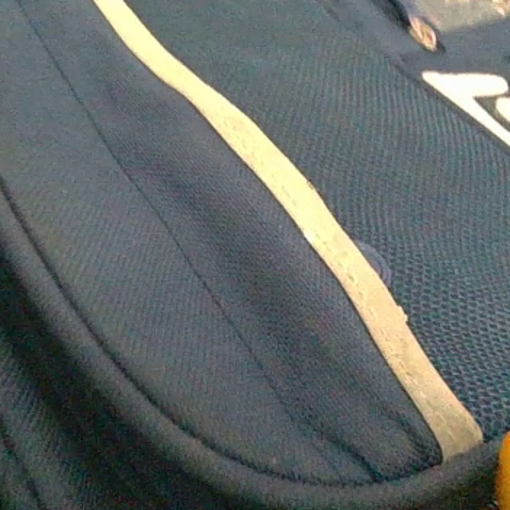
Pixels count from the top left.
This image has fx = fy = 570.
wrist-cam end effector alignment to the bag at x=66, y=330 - left: 2.4 cm, then up: 1.9 cm
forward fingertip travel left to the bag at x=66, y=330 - 1.2 cm
